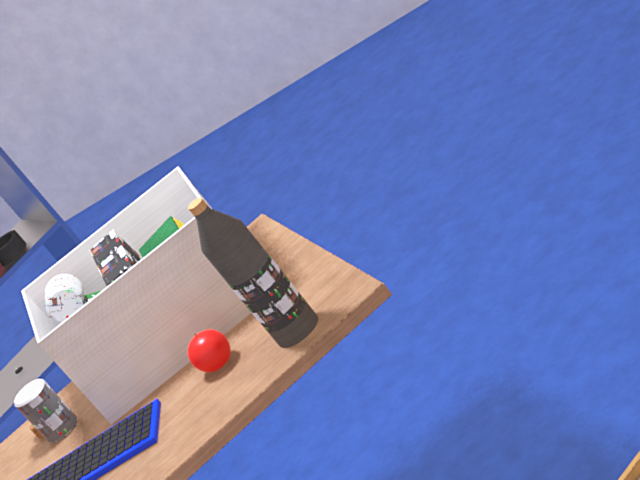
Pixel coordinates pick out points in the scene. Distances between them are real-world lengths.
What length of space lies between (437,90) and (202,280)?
2.622 metres

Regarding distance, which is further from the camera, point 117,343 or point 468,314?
point 468,314

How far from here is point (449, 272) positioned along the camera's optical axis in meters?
4.685

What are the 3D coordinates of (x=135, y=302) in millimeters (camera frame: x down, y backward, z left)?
(116, -3206, 343)

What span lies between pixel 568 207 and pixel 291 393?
0.900 m

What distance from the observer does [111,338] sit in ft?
10.547

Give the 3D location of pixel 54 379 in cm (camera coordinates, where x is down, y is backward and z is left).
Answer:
(46.7, -578.6, 89.0)

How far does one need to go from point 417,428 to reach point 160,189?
1.057 m

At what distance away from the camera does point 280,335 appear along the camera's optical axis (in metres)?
3.053

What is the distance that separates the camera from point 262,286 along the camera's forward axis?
9.857 ft

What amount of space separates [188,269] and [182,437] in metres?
0.338

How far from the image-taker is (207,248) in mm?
2979

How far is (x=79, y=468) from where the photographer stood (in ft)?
10.367

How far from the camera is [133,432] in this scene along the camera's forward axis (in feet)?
10.309

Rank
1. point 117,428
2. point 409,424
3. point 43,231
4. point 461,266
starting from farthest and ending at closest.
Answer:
1. point 43,231
2. point 461,266
3. point 409,424
4. point 117,428

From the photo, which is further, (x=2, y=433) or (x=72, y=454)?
(x=2, y=433)

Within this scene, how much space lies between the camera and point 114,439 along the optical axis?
10.384 feet
